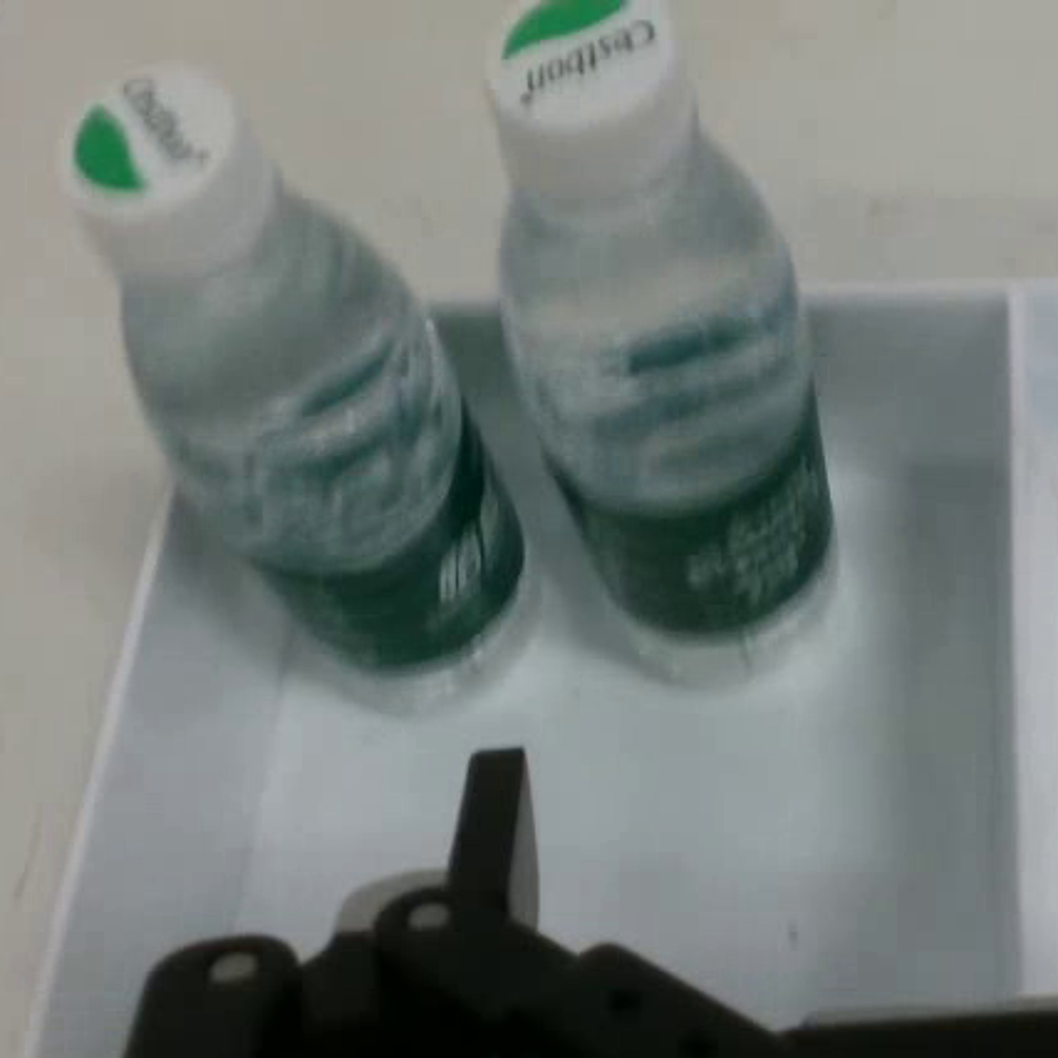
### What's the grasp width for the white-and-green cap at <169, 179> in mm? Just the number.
31

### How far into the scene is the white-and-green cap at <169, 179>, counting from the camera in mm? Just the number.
245

